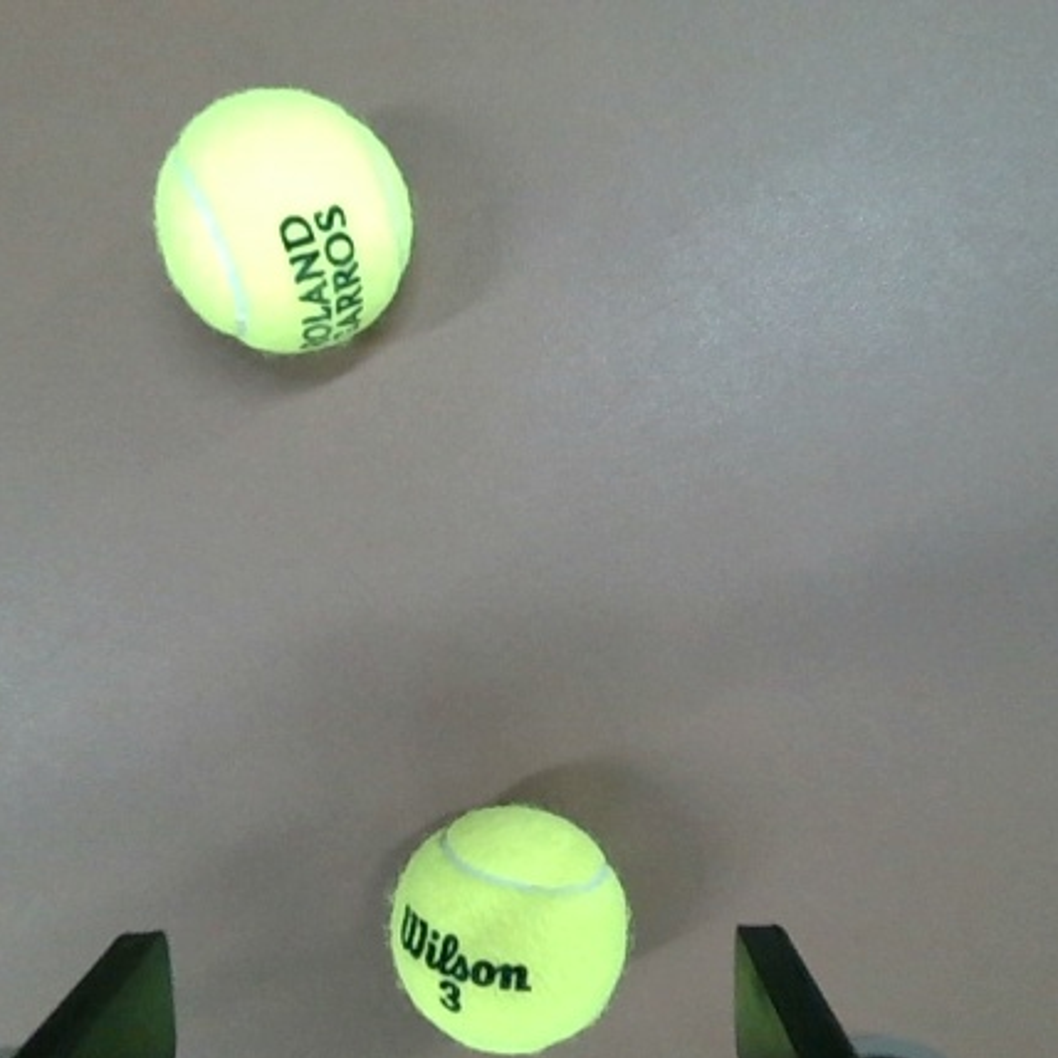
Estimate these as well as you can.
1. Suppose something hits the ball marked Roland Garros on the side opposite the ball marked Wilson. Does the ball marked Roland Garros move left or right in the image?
Right
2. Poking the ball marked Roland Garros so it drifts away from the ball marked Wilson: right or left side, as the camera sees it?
Right
